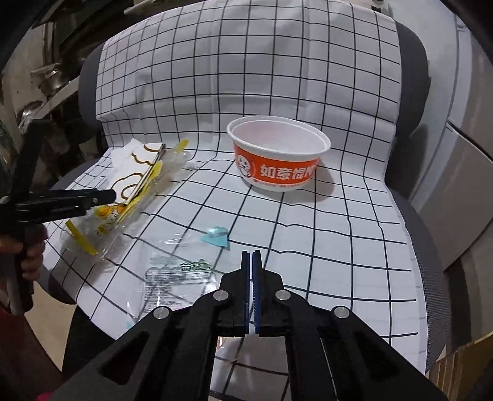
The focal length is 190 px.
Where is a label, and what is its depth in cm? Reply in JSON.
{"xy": [283, 173], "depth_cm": 22.5}
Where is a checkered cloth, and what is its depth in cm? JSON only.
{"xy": [192, 68], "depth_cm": 26.7}
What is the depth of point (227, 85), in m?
0.284
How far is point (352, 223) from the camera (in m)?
0.218
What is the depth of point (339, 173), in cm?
30.9
